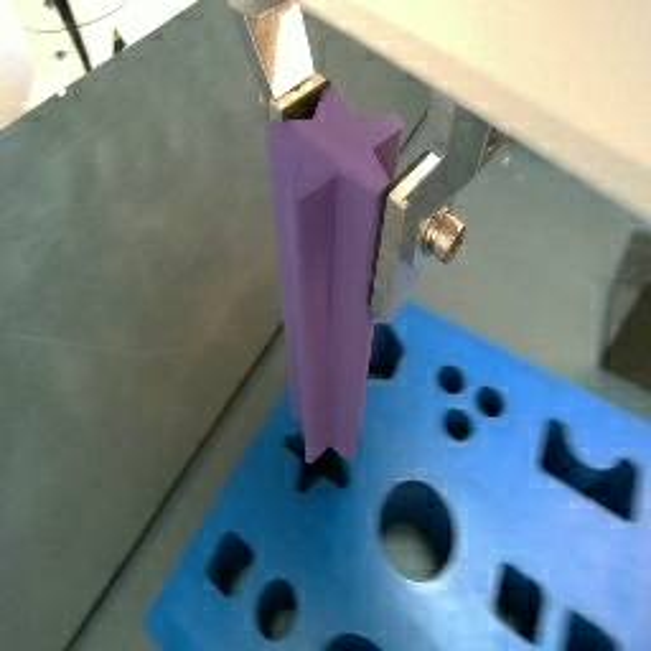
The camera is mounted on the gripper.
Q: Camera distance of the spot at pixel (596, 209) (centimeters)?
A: Relative to the camera, the spot at pixel (596, 209) sits at a depth of 41.1 cm.
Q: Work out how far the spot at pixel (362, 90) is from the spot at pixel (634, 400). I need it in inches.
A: Taking depth into account, the spot at pixel (362, 90) and the spot at pixel (634, 400) are 14.1 in apart.
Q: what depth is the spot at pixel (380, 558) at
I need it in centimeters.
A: The spot at pixel (380, 558) lies at roughly 21.2 cm from the camera.
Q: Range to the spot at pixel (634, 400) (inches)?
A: The depth of the spot at pixel (634, 400) is 11.8 in.
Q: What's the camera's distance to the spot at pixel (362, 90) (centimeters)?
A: The spot at pixel (362, 90) is at a depth of 47.0 cm.
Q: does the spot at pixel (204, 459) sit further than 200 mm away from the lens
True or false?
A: true
